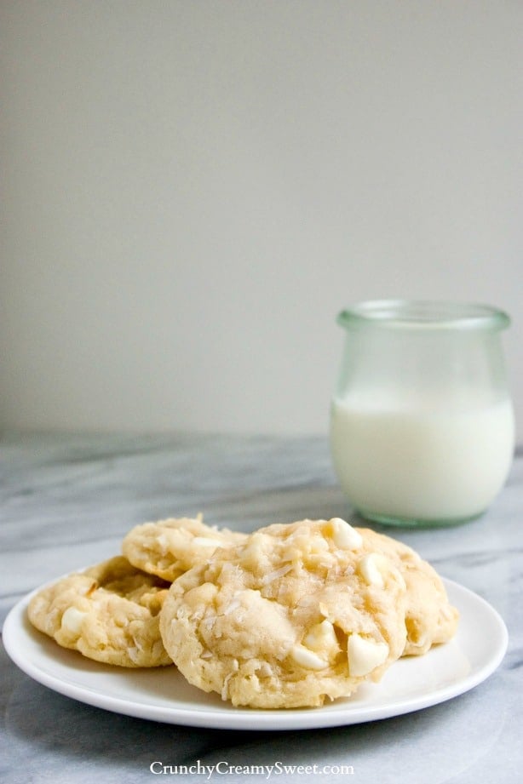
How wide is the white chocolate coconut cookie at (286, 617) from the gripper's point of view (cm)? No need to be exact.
~7 cm.
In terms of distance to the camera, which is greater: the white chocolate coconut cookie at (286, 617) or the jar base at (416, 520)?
The jar base.
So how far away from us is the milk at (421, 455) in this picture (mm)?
~587 mm.
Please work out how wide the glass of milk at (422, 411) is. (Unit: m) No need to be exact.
~0.07 m.
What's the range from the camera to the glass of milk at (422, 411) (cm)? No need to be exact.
~59 cm.
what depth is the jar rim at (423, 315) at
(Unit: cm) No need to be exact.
~63 cm.
